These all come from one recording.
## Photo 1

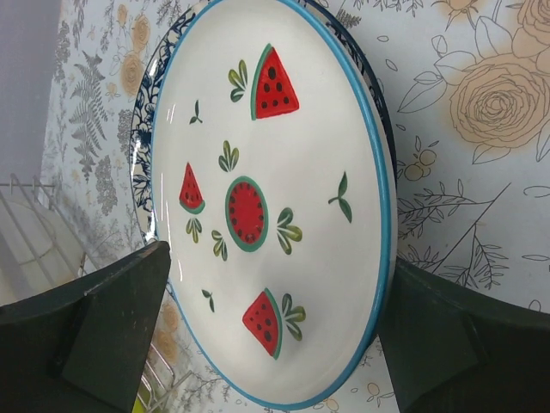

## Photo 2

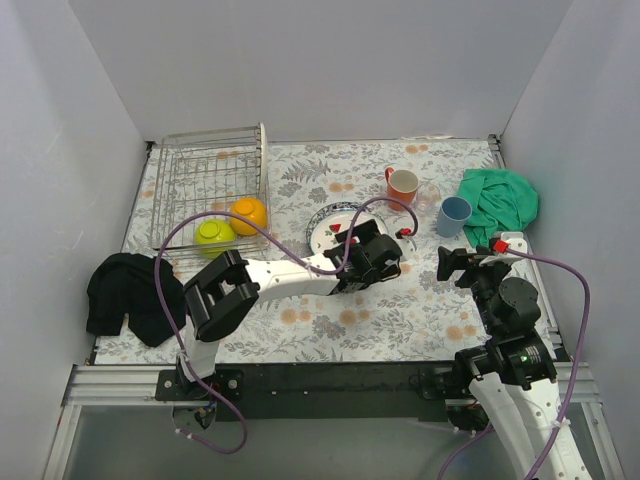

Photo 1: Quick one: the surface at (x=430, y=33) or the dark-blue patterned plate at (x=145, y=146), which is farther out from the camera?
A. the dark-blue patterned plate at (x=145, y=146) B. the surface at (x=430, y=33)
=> A. the dark-blue patterned plate at (x=145, y=146)
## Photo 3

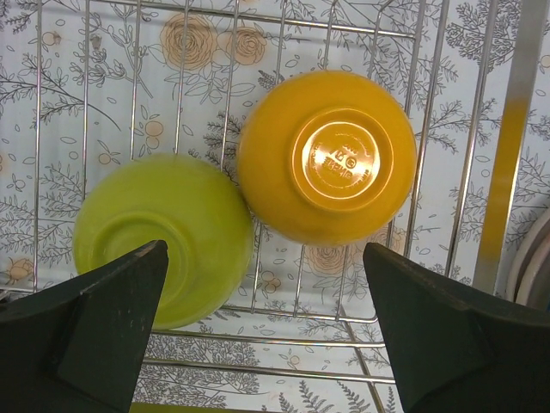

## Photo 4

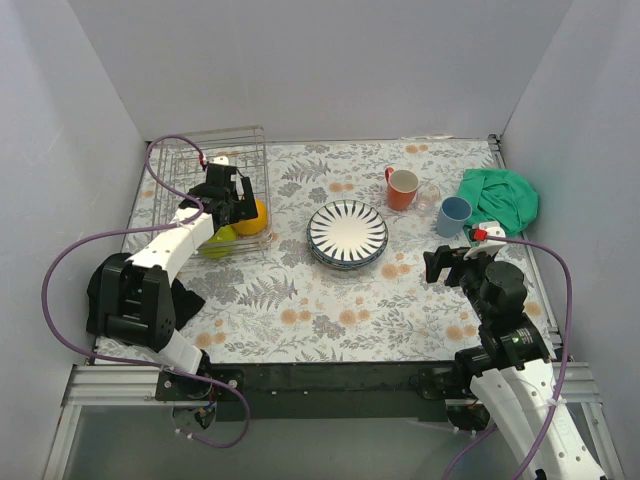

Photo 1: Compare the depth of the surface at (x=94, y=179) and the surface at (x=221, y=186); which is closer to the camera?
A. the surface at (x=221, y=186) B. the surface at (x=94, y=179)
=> A. the surface at (x=221, y=186)
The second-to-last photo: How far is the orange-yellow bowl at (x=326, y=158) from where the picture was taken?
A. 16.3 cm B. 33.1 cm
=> A. 16.3 cm
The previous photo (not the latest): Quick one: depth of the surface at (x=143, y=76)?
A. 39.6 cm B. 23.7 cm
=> B. 23.7 cm
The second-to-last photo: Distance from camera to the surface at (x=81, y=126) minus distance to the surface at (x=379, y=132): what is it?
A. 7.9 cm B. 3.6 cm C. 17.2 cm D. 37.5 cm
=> A. 7.9 cm
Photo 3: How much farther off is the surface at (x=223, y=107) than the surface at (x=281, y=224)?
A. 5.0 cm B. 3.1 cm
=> A. 5.0 cm
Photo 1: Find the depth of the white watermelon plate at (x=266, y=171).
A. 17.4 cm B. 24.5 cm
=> A. 17.4 cm
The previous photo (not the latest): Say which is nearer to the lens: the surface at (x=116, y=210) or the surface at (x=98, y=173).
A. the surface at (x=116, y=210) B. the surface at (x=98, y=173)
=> A. the surface at (x=116, y=210)
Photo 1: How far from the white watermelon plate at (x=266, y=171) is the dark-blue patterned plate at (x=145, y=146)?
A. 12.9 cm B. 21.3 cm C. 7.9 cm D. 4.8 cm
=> A. 12.9 cm
